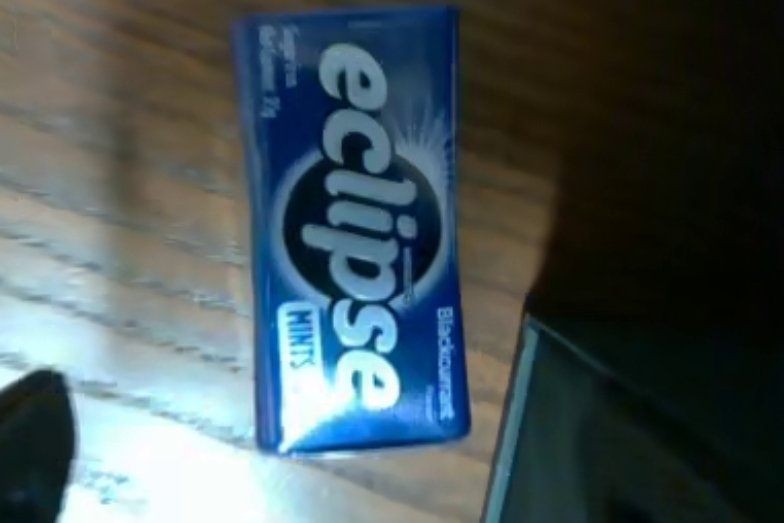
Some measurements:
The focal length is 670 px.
- How far does the hand have to reach forward to get level with the small blue packet located at x=344, y=71? Tell me briefly.
- That'd be 0.035 m.
- Say whether I should move up or down, in my camera's view, to point at the small blue packet located at x=344, y=71. Tell me briefly.
- Needs to go up.
- How far does the small blue packet located at x=344, y=71 sit to either side of the jaws? Tell me briefly.
- Should be 0.005 m to the right.
